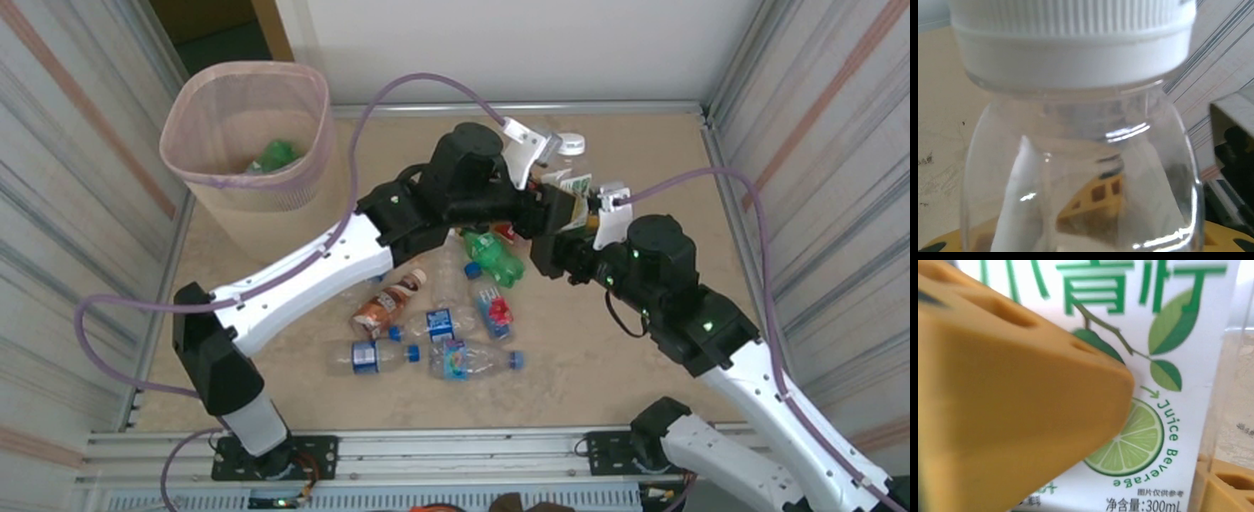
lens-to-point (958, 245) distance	62mm.
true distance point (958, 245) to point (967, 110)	472mm.
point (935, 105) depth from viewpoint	457mm.
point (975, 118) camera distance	478mm.
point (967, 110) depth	481mm.
